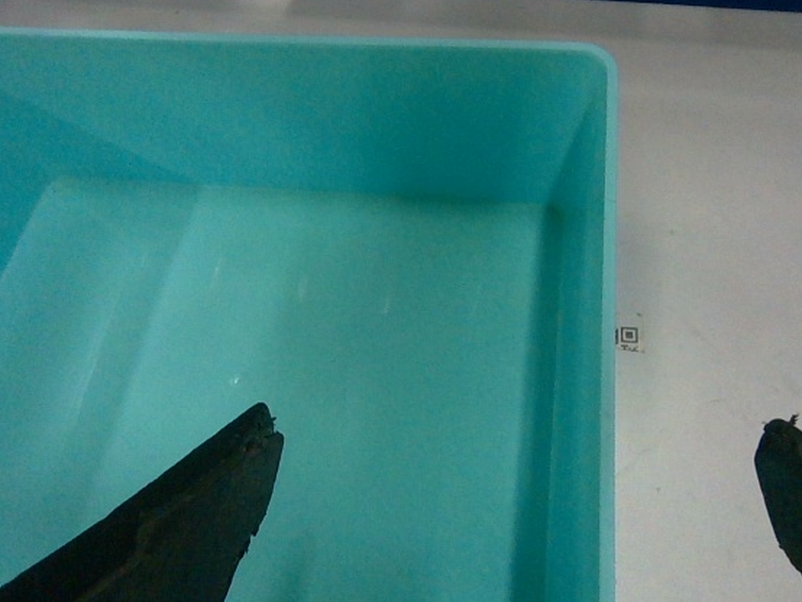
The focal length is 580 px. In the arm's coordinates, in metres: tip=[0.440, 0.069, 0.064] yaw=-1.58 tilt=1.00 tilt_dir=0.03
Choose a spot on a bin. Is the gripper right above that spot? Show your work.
Bin: at (608, 369)
Where the gripper would land: (511, 519)
Gap right in the picture ~ 0.028 m
Gap up in the picture ~ 0.029 m
Picture right, in the arm's axes = (cos(yaw), sin(yaw)) = (cos(-1.58), sin(-1.58)) = (-0.009, -1.000)
Picture up, in the arm's axes = (-sin(yaw), cos(yaw)) = (1.000, -0.009)
Move = gap right * picture right + gap up * picture up = 0.028 * (-0.009, -1.000) + 0.029 * (1.000, -0.009) = (0.029, -0.028) m
Goal = tip + move = (0.440, 0.069) + (0.029, -0.028) = (0.469, 0.041) m
Distance to move = sqrt(0.029**2 + (-0.028)**2) = 0.040 m
Lined up (within 0.02 m)? 0.040 >= 0.02, so no
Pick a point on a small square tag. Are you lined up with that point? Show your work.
Small square tag: at (627, 337)
Where the gripper would land: (511, 519)
Gap right in the picture ~ 0.056 m
Gap up in the picture ~ 0.080 m
Picture right, in the arm's axes = (cos(yaw), sin(yaw)) = (cos(-1.58), sin(-1.58)) = (-0.009, -1.000)
Picture up, in the arm's axes = (-sin(yaw), cos(yaw)) = (1.000, -0.009)
Move = gap right * picture right + gap up * picture up = 0.056 * (-0.009, -1.000) + 0.080 * (1.000, -0.009) = (0.079, -0.057) m
Goal = tip + move = (0.440, 0.069) + (0.079, -0.057) = (0.519, 0.012) m
Distance to move = sqrt(0.079**2 + (-0.057)**2) = 0.097 m
Lined up (within 0.02 m)? 0.097 >= 0.02, so no
